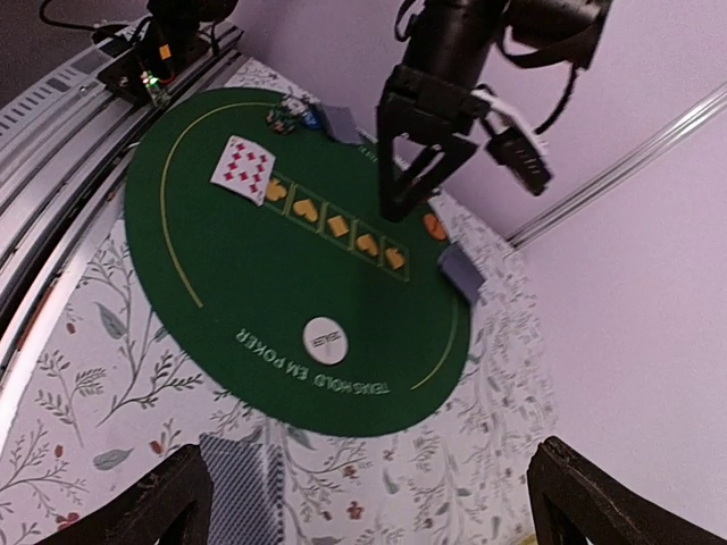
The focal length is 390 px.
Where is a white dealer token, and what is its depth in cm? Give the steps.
Location: (324, 337)
Opposite edges: (315, 319), (336, 362)
Apparent span = sqrt((336 - 315)^2 + (362 - 319)^2) = 48 px
Actual span: about 4.5 cm
Distance = focal length * actual span / apparent span = 390 * 4.5 / 48 = 36.6 cm
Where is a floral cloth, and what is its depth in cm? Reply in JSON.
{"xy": [115, 397], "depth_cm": 22.0}
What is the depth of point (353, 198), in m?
0.513
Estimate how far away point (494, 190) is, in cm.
78.2
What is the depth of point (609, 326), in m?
0.593
